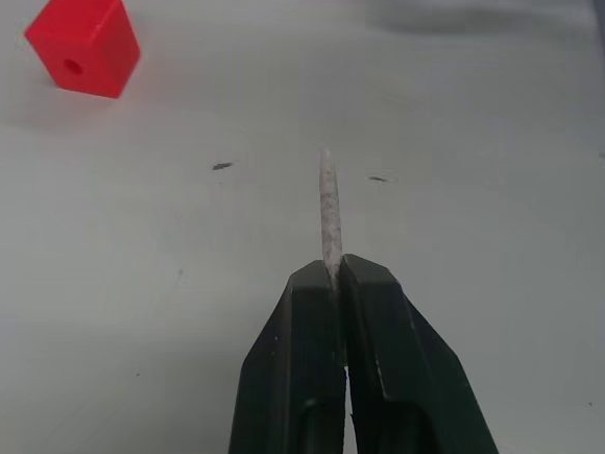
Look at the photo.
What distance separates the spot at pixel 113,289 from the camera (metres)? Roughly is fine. 0.14
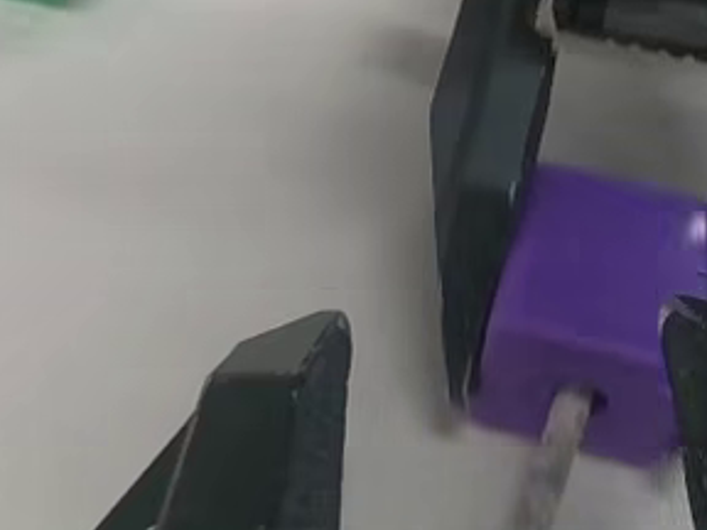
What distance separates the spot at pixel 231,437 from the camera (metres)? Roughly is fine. 0.07
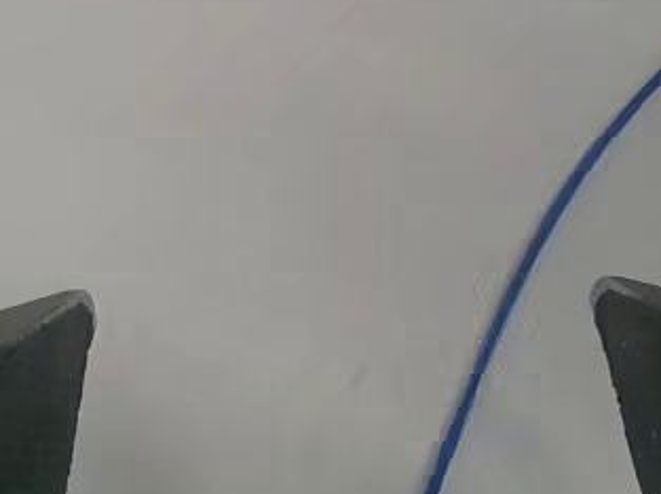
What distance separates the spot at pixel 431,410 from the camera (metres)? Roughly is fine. 0.16
